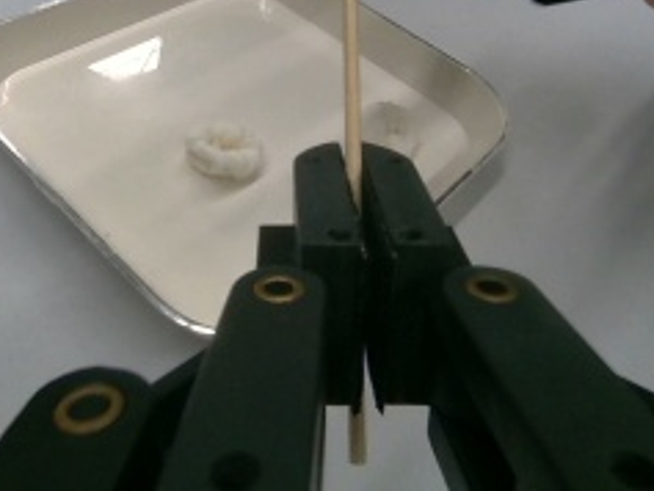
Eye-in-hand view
Compared with 1 cm, is the white puff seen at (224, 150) wider? Answer in JSON.
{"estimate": true}
Which direction in the image, down or up, should the tray seen at (197, 42) be moved toward the white puff? Answer in JSON.
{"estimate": "down"}
Without touching the camera, which way should the white puff be moved sideways so that it's centred horizontally in the frame? Answer in JSON.
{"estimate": "right"}
